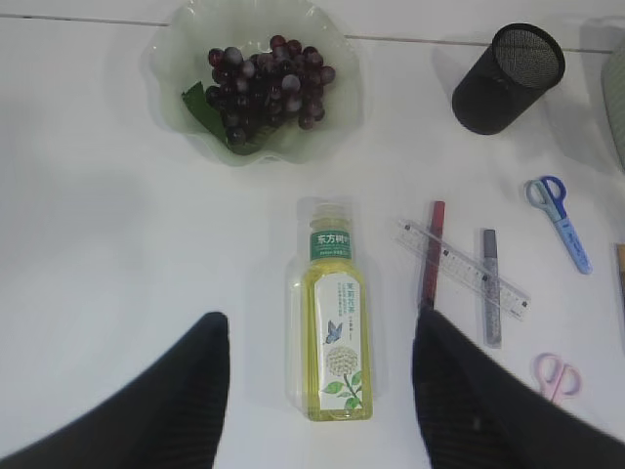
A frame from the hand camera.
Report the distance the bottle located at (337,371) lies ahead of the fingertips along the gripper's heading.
Looks like 24.5cm.
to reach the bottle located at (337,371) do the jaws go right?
yes
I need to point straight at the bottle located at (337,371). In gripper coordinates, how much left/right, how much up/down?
It's 1.7cm right and 20.5cm down in the gripper's frame.
